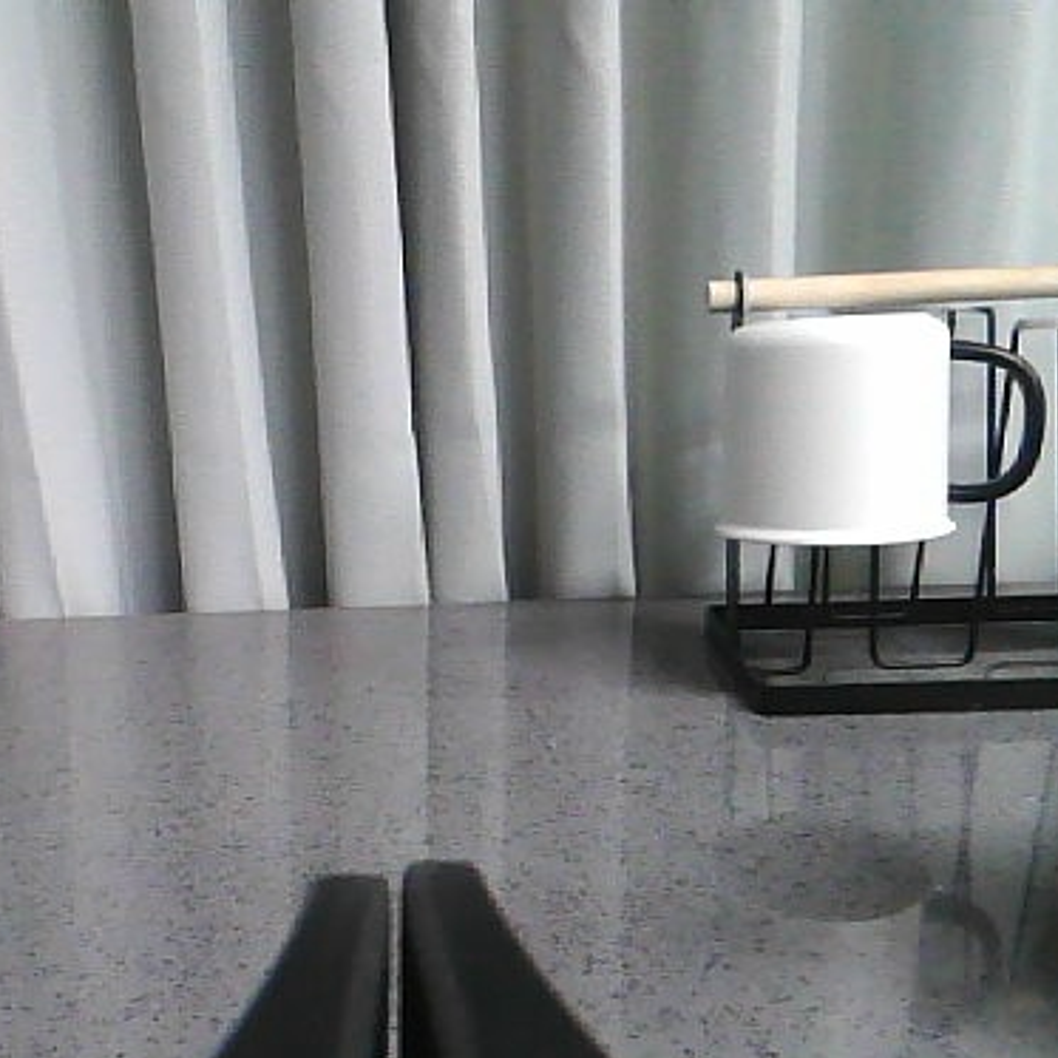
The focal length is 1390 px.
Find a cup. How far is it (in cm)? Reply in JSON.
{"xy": [832, 398], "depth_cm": 54.3}
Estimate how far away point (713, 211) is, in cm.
78.1
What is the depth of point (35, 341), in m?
0.755
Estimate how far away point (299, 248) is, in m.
0.770
